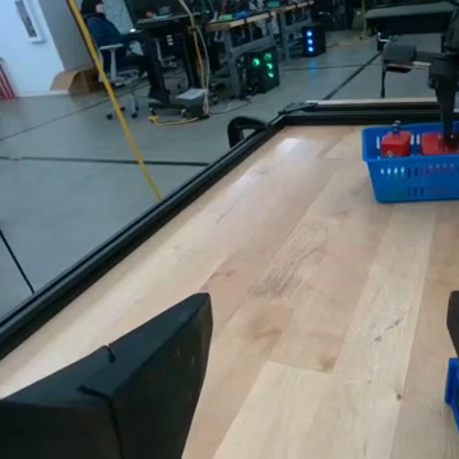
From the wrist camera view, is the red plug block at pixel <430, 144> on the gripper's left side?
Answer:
no
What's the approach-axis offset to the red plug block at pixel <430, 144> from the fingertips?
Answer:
38.1 cm
